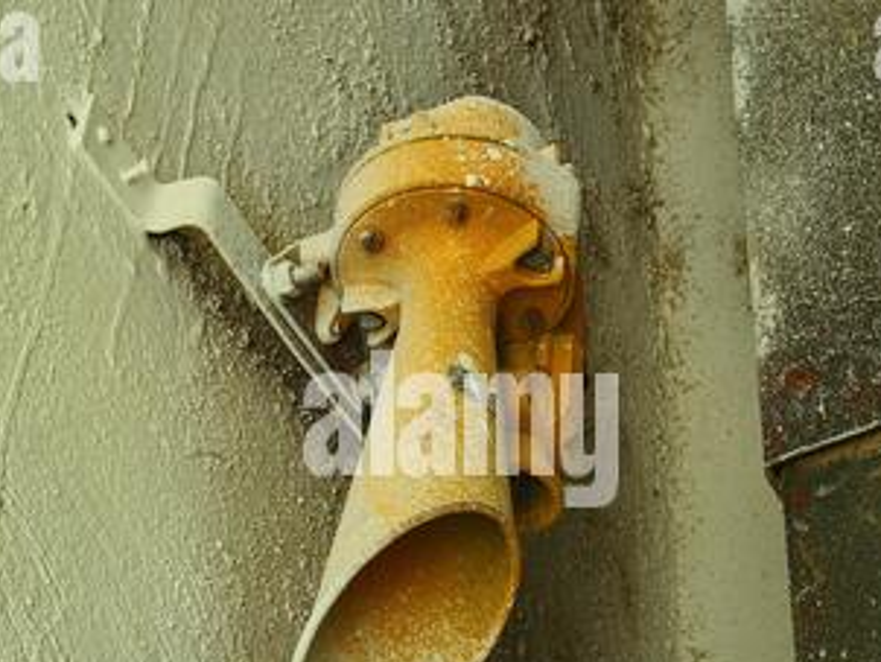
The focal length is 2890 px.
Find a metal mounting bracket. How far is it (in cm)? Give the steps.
Location: (196, 217)
Edge pixels: (68, 103), (360, 400)
Apparent span = √((360 − 68)² + (400 − 103)²) = 417 px
True span ≈ 17.2 cm
Depth = focal length × true span / apparent span = 2890 × 17.2 / 417 = 119.2 cm
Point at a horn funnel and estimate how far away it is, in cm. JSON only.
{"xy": [436, 415], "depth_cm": 114.0}
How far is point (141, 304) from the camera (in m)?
1.181
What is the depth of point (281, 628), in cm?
121.3
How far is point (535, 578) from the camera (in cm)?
144.5
